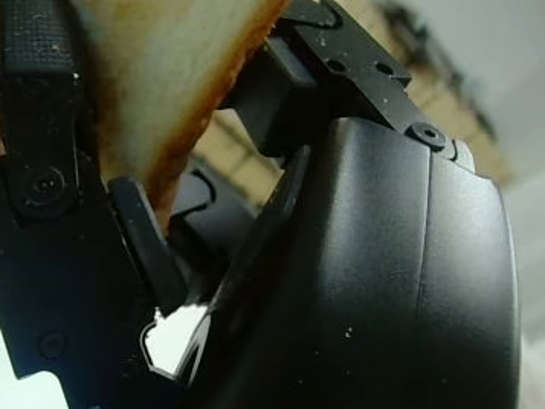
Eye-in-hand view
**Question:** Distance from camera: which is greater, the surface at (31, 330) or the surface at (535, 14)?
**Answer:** surface at (535, 14)

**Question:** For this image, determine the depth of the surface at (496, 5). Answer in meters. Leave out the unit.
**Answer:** 3.01

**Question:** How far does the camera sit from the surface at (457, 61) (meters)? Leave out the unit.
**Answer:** 3.21

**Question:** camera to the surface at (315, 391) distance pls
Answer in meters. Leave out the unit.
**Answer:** 0.06

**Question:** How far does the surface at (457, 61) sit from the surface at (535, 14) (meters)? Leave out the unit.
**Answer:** 0.46

